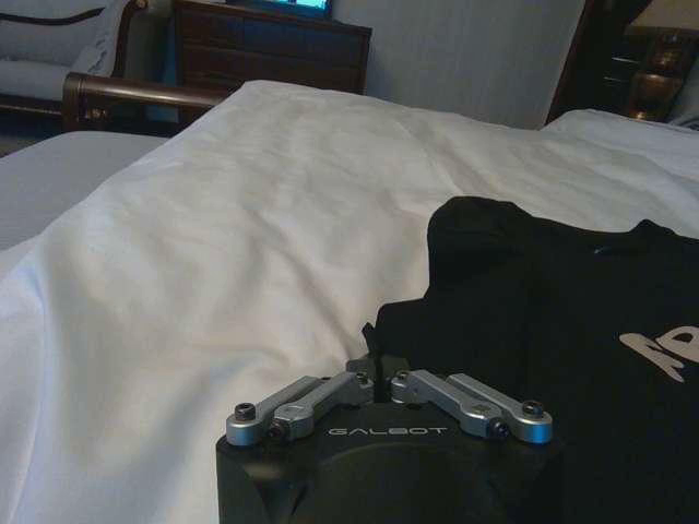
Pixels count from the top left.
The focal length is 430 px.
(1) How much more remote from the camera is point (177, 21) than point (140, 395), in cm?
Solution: by 224 cm
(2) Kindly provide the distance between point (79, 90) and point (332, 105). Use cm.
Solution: Roughly 81 cm in a straight line.
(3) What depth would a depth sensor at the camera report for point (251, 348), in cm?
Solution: Roughly 24 cm from the viewpoint.
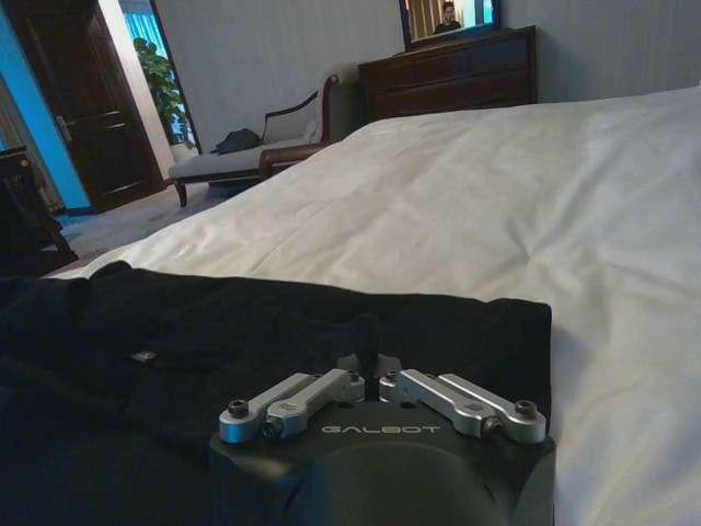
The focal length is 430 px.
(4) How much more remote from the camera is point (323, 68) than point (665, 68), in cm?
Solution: by 87 cm
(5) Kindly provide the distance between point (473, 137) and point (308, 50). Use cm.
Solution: Roughly 301 cm in a straight line.
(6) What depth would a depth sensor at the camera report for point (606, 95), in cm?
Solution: Roughly 286 cm from the viewpoint.
